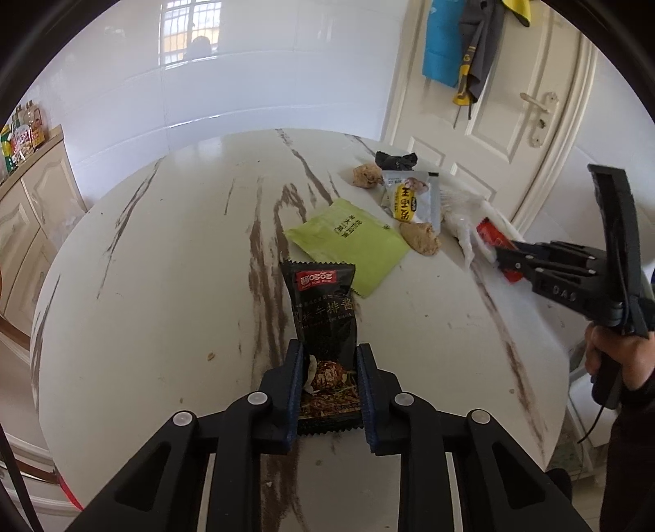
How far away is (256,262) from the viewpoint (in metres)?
0.182

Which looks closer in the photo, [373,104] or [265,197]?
[265,197]

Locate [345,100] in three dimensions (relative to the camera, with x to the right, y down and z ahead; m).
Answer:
(0.093, -0.942, 1.047)

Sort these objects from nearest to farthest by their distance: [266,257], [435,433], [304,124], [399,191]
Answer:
[435,433] → [266,257] → [399,191] → [304,124]

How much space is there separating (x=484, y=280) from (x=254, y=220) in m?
0.209

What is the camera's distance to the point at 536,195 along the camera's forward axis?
0.642 metres

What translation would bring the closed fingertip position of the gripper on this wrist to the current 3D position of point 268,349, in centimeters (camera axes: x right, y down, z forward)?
(-3.2, 0.0, 0.8)

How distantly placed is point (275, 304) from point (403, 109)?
1.387m

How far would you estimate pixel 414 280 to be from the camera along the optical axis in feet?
0.610

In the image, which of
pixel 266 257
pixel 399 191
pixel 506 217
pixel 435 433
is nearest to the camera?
pixel 435 433

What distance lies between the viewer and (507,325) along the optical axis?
16.5 centimetres

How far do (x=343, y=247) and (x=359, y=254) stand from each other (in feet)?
0.043

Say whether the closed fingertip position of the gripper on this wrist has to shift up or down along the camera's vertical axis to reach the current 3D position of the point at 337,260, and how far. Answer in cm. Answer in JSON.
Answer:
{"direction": "up", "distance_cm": 5.4}

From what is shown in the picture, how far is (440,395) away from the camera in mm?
127

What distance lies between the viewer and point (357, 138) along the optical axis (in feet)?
1.315

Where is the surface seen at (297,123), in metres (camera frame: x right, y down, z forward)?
(-0.143, -0.791, 1.062)

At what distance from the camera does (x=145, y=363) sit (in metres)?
0.119

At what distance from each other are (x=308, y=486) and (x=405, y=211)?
0.724 ft

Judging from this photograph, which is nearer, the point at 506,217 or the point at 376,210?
the point at 376,210

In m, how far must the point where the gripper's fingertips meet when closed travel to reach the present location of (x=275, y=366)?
0.028

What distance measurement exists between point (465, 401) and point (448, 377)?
19 millimetres

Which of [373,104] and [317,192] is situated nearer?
[317,192]

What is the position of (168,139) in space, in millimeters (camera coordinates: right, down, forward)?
(-681, -640, 824)

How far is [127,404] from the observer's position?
3.91 inches

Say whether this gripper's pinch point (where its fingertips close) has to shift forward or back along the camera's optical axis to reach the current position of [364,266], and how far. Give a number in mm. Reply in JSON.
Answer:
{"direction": "forward", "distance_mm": 54}

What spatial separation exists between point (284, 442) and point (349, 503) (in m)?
0.062

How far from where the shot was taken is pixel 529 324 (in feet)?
0.549
